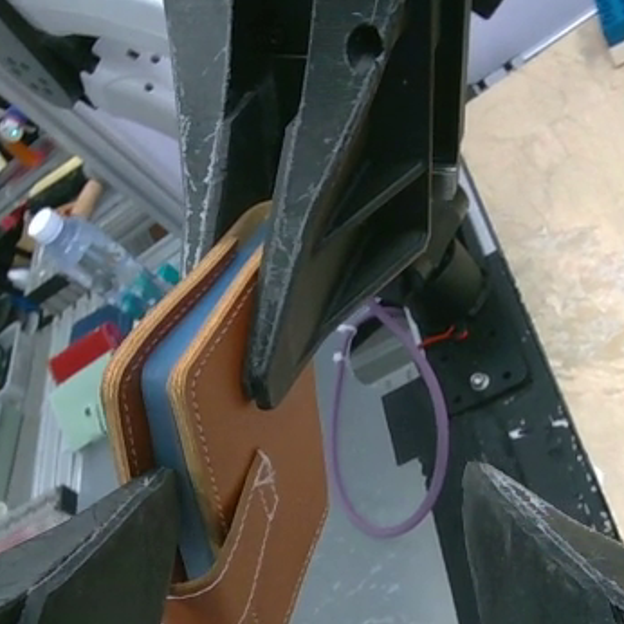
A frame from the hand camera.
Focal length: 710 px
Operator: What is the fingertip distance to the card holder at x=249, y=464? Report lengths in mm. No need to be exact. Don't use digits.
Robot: Twenty millimetres.
